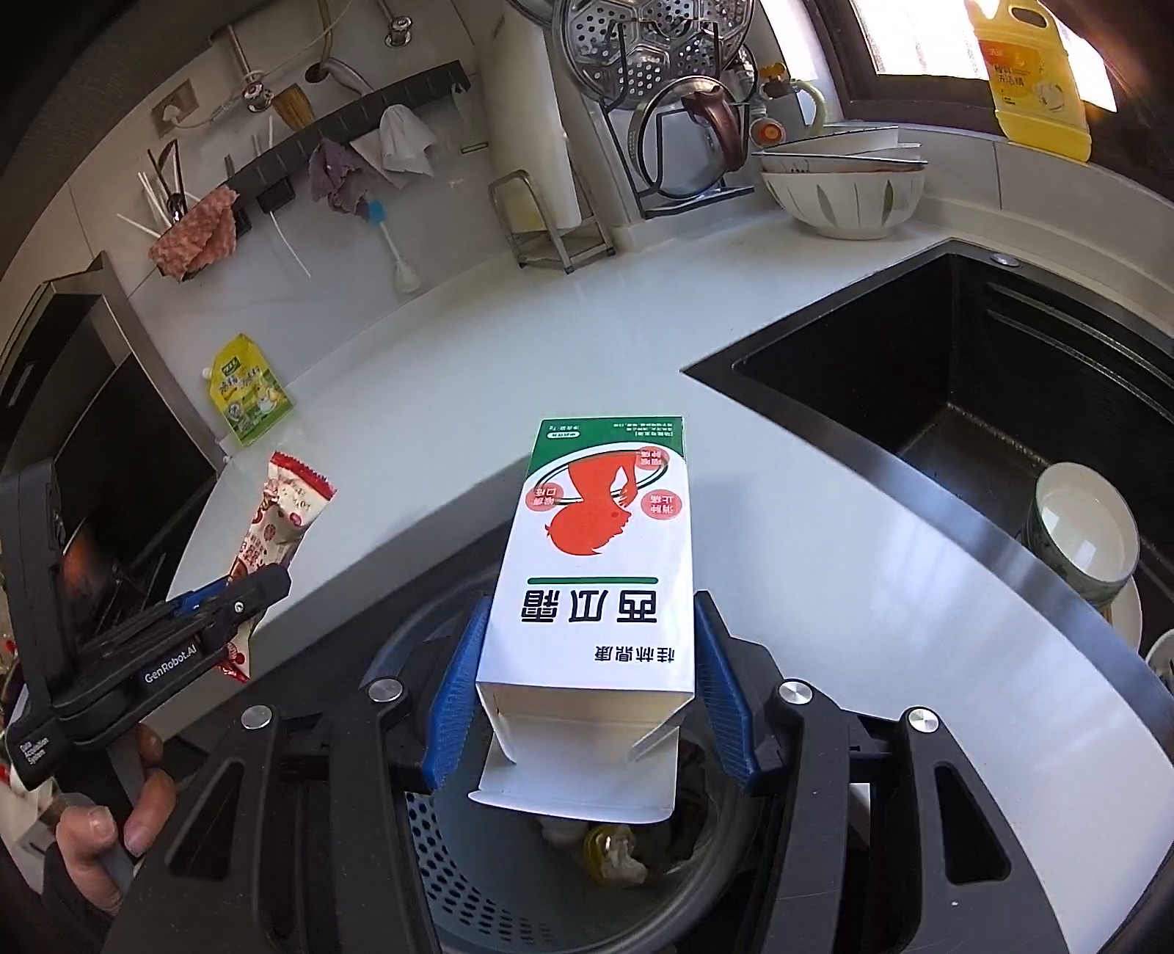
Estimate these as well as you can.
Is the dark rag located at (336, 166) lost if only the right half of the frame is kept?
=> Yes.
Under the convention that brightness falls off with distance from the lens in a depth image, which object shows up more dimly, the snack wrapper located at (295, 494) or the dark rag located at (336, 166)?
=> The dark rag.
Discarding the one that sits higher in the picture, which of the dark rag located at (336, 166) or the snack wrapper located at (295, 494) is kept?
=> The snack wrapper.
